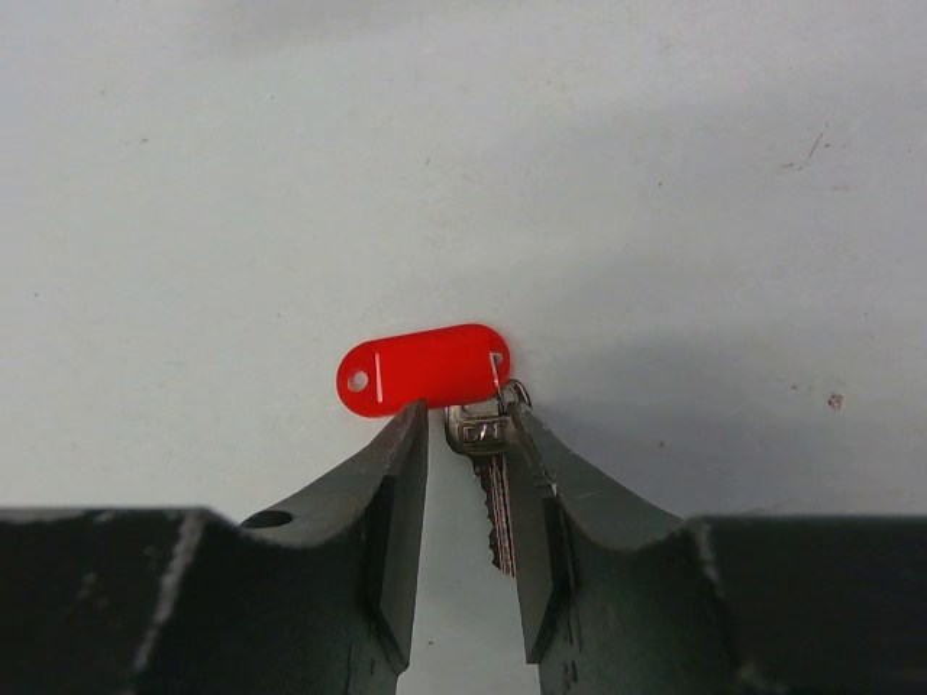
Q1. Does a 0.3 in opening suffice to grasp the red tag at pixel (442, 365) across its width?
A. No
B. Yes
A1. A

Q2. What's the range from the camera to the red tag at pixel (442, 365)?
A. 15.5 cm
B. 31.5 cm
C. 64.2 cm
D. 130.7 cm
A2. A

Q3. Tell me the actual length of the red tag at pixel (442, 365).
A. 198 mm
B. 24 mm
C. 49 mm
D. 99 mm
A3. C

